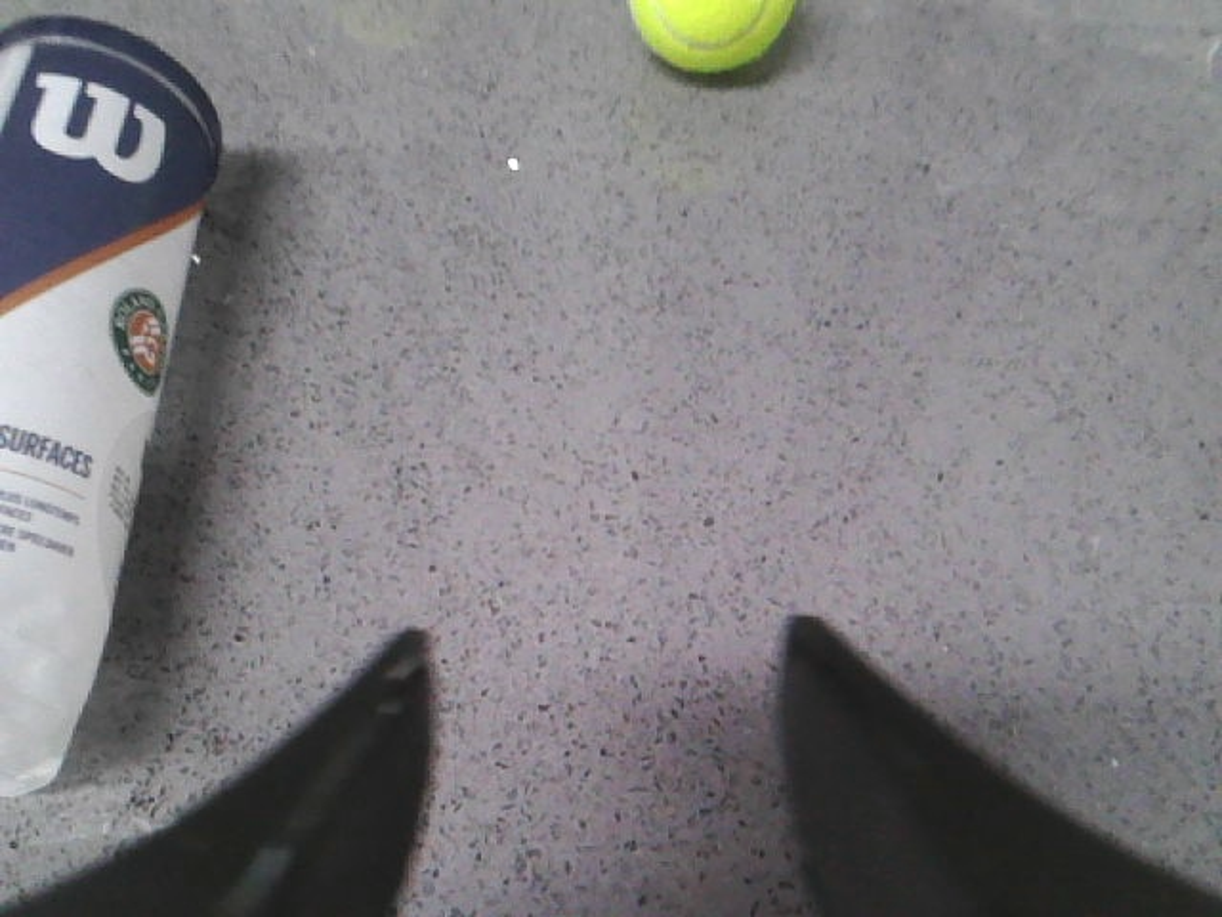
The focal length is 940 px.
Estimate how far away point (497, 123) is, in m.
0.372
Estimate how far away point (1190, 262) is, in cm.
33.6
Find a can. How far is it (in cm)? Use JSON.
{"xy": [107, 128], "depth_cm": 27.4}
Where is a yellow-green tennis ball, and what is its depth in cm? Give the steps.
Position in the image: (701, 37)
Endpoints: (642, 36), (778, 36)
Size in pixels = 778 − 642 = 136 px
True size ≈ 5.2 cm
Distance = focal length × true size / size in pixels = 940 × 5.2 / 136 = 35.9 cm
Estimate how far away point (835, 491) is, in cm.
28.8
